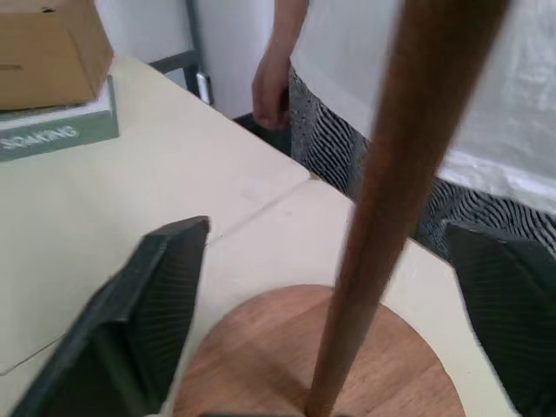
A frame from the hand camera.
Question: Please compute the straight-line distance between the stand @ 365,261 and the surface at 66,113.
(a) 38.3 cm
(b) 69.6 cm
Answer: a

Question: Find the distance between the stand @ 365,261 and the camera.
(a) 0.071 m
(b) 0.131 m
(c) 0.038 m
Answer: a

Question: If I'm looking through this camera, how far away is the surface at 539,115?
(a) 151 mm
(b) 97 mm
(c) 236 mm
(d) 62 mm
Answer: c

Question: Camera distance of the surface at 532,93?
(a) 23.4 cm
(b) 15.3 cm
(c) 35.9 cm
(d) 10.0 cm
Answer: a

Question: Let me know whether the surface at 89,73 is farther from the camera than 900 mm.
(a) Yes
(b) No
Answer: b

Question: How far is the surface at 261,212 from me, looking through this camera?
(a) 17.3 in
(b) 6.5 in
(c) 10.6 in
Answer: c

